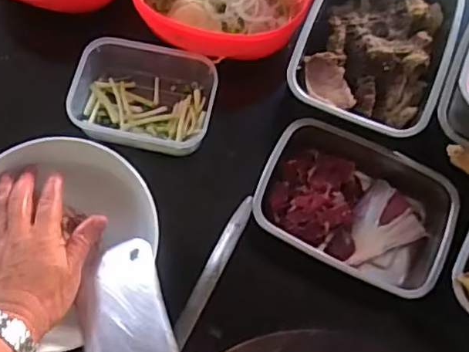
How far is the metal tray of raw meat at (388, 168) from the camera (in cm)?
58.5
